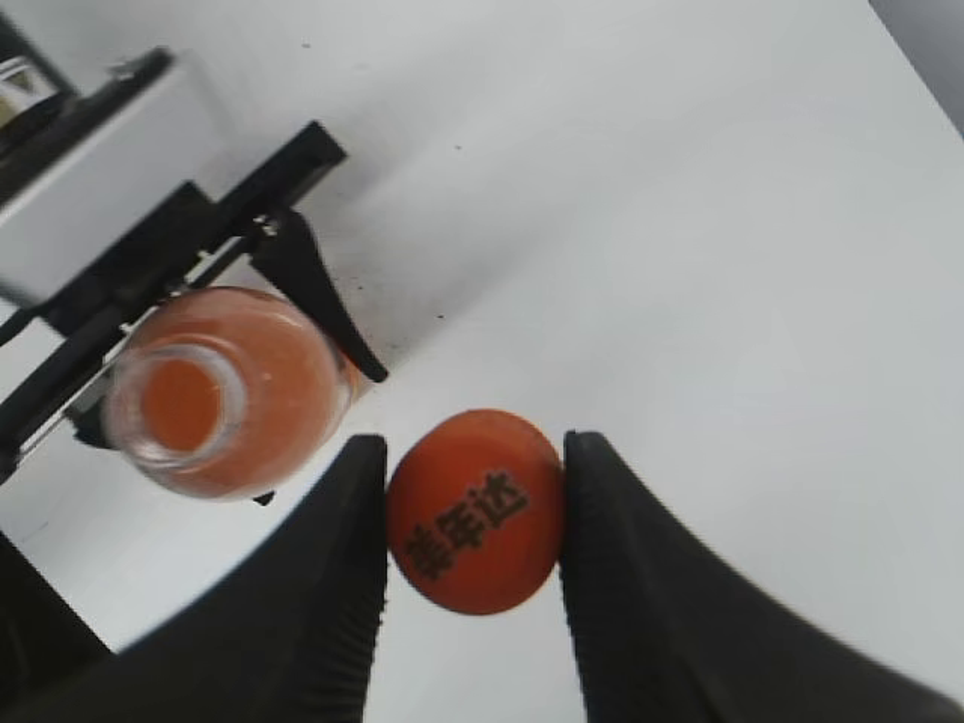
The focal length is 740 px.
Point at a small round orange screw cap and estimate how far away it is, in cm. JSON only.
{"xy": [476, 503], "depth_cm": 10.6}
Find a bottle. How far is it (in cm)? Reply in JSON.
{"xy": [229, 384], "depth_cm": 16.5}
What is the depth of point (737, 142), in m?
0.42
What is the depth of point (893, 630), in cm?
42.3
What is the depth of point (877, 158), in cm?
43.5
